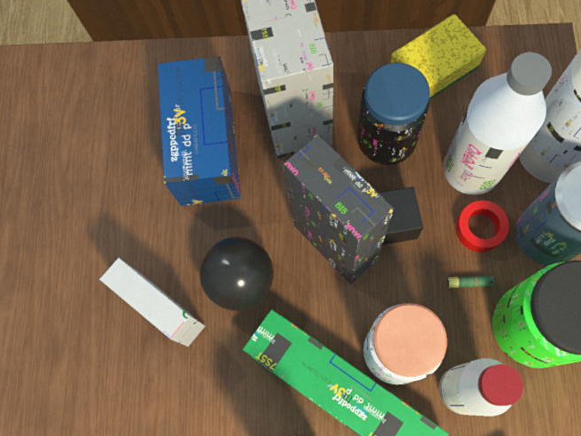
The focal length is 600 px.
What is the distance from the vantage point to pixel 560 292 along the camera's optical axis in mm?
470

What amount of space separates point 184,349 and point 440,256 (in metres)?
0.275

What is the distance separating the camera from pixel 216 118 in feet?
1.952

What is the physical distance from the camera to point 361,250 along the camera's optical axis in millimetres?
493

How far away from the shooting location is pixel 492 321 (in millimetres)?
581

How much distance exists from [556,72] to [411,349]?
383 millimetres

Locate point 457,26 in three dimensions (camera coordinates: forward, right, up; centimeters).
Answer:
(64.9, 18.0, 20.7)

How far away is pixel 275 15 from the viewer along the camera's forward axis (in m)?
0.519

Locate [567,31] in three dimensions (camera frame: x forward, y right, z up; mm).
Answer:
(680, 314, 211)

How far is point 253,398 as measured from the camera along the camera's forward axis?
58.0 centimetres

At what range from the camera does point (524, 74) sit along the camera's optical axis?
45.2 cm

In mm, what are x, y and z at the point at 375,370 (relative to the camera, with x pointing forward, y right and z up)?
(536, 76, -137)

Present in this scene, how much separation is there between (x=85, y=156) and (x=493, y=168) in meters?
0.429

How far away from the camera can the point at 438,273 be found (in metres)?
0.606

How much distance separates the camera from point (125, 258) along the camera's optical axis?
63.1 cm
